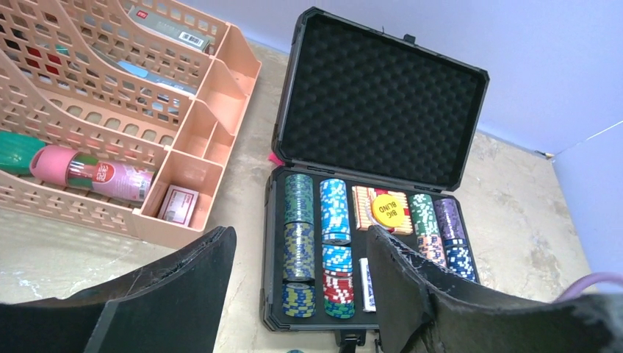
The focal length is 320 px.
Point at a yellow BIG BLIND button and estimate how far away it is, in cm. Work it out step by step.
Position in the image: (388, 209)
Endpoints: (375, 198), (401, 223)
Apparent size = √((401 - 375)² + (223 - 198)²) = 36 px
Actual size ≈ 5.0 cm
Distance from the camera = focal length · actual size / apparent size = 320 · 5.0 / 36 = 44.4 cm
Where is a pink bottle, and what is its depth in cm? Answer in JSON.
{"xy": [96, 176], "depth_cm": 34.8}
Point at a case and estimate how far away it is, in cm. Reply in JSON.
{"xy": [382, 103], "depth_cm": 49.2}
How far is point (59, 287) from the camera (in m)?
0.33
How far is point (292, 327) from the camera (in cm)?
34.6
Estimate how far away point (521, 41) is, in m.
0.59
